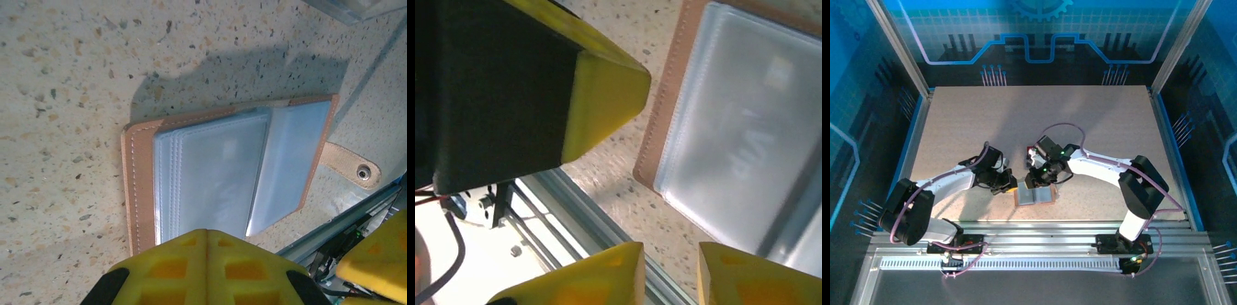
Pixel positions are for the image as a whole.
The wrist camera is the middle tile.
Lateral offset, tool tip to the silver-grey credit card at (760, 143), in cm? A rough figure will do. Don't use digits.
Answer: Right four centimetres
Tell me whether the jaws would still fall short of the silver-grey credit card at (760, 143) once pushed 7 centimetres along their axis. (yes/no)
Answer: No
